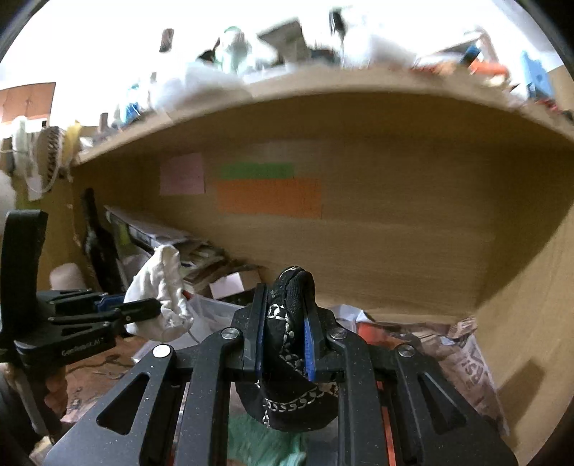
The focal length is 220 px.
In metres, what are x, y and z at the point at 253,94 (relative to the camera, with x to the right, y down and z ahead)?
(-0.019, -0.094, 0.122)

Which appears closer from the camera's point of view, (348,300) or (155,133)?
(155,133)

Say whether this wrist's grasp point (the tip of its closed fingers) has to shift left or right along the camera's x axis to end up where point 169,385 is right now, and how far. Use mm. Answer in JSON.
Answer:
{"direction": "left", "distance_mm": 38}

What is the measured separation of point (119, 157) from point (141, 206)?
0.198 meters

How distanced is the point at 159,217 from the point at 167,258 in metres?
0.372

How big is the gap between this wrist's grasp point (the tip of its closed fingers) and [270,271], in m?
0.296

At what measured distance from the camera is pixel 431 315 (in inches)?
12.64

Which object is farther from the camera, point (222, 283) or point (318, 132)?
point (222, 283)

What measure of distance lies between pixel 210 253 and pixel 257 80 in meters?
0.356

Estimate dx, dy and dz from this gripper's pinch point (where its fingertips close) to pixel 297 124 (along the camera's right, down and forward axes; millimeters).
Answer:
(15, -157, 85)

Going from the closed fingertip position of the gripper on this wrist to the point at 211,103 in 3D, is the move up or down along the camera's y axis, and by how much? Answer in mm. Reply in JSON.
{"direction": "up", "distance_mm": 135}

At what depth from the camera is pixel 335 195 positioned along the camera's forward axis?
33.7cm

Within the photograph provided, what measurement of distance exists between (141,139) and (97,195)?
314mm

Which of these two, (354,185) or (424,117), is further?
(354,185)

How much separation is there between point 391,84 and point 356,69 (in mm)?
22

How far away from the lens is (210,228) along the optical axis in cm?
44.9

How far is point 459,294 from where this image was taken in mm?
290

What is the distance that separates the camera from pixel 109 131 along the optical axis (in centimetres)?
26.2

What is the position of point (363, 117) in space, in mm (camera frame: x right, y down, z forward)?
(74, -109, 170)

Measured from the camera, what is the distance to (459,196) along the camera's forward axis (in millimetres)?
255

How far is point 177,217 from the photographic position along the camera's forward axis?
0.478m

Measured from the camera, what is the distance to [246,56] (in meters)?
0.220

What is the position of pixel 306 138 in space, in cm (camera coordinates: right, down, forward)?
(3.7, -15.4, 32.2)

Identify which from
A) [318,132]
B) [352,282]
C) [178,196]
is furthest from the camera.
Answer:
[178,196]

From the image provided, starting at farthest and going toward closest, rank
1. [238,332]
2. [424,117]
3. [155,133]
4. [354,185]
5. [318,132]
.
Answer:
1. [354,185]
2. [318,132]
3. [155,133]
4. [424,117]
5. [238,332]

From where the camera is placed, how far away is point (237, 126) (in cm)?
21.0

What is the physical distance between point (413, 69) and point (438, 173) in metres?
0.240
